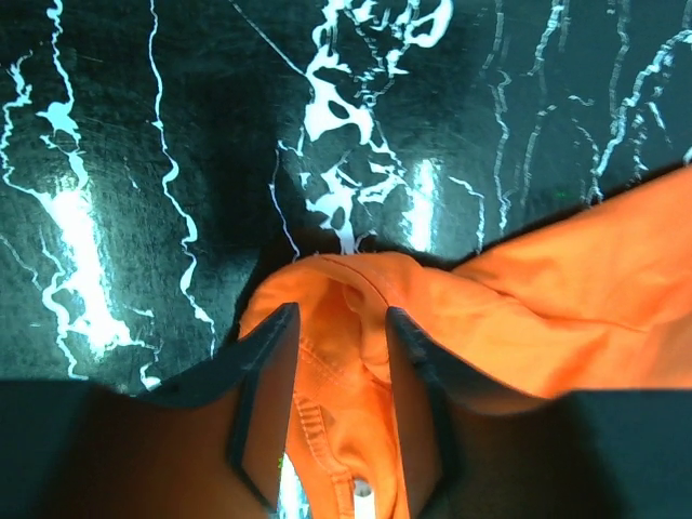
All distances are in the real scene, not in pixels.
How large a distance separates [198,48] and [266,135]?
0.117 ft

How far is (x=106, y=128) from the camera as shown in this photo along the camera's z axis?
13.9cm

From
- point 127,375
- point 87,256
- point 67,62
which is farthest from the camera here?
point 127,375

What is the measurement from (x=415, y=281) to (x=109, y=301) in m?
0.12

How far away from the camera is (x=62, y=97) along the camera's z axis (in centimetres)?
13.3

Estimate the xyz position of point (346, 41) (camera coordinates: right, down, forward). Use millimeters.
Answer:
(0, -82, 154)

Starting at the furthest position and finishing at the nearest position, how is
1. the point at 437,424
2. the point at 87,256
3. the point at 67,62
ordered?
the point at 87,256 > the point at 67,62 > the point at 437,424

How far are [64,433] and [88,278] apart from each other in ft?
0.47

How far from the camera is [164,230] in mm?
157

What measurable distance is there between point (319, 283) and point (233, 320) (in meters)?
0.04

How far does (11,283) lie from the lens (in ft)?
0.48

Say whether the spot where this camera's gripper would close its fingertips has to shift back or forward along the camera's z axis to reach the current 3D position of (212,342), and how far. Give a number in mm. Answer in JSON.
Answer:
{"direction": "forward", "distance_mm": 29}

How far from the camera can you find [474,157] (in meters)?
0.19

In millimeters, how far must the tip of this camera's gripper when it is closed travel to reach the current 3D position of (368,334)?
15

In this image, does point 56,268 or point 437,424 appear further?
point 56,268

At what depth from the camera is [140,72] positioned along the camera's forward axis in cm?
13.7

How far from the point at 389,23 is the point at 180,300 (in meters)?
0.13

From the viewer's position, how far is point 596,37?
0.611 ft

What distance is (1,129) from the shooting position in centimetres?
13.1

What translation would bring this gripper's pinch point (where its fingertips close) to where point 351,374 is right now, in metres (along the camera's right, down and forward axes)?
(0.004, 0.028, 0.029)

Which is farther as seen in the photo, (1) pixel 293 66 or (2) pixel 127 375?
(2) pixel 127 375

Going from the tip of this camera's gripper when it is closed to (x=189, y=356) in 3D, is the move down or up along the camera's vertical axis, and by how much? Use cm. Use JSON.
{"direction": "down", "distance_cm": 2.0}

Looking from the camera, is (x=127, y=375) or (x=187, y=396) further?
(x=127, y=375)

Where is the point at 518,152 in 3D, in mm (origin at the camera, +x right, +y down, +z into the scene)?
(79, -51, 194)

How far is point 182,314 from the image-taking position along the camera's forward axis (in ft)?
0.56

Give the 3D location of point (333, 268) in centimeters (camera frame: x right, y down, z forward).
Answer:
(-0.5, 0.2, 16.0)

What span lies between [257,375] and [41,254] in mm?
112
